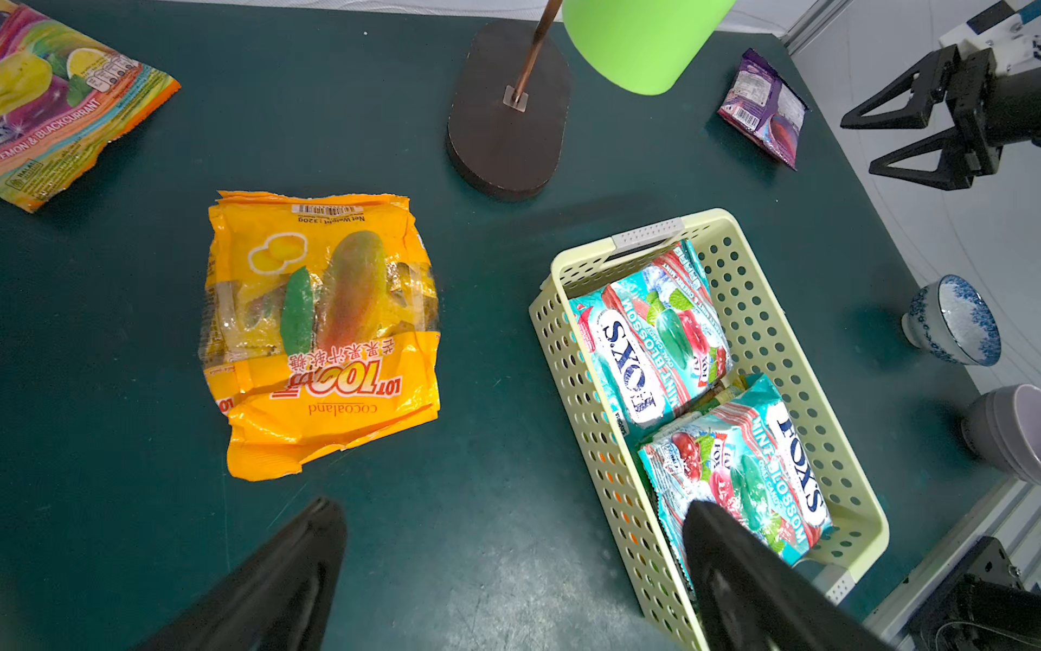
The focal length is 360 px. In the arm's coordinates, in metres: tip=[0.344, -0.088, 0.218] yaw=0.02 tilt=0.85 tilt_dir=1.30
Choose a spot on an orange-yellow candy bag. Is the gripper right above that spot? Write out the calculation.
Orange-yellow candy bag: pixel (320, 319)
Where the gripper would land: (433, 475)
Gap right in the image: about -0.086 m
Gap up in the image: about 0.095 m
Image right, in the arm's axes = (cos(yaw), sin(yaw)) = (cos(0.02), sin(0.02)) = (1.000, 0.020)
Image up, in the arm's axes = (-sin(yaw), cos(yaw)) = (-0.020, 1.000)
Move = gap right * image right + gap up * image up = -0.086 * (1.000, 0.020) + 0.095 * (-0.020, 1.000) = (-0.088, 0.093) m
New position = tip + move = (0.344, -0.088) + (-0.088, 0.093) = (0.256, 0.005) m
Distance to move = sqrt((-0.088)^2 + 0.093^2) = 0.128 m
Lined up (within 0.02 m)? 0.128 >= 0.02, so no
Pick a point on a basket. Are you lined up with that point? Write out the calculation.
Basket: pixel (764, 344)
Where the gripper would land: (433, 475)
Gap right in the image: about 0.294 m
Gap up in the image: about 0.104 m
Image right, in the arm's axes = (cos(yaw), sin(yaw)) = (cos(0.02), sin(0.02)) = (1.000, 0.020)
Image up, in the arm's axes = (-sin(yaw), cos(yaw)) = (-0.020, 1.000)
Move = gap right * image right + gap up * image up = 0.294 * (1.000, 0.020) + 0.104 * (-0.020, 1.000) = (0.292, 0.110) m
New position = tip + move = (0.344, -0.088) + (0.292, 0.110) = (0.636, 0.022) m
Distance to move = sqrt(0.292^2 + 0.110^2) = 0.312 m
Lined up (within 0.02 m)? 0.312 >= 0.02, so no
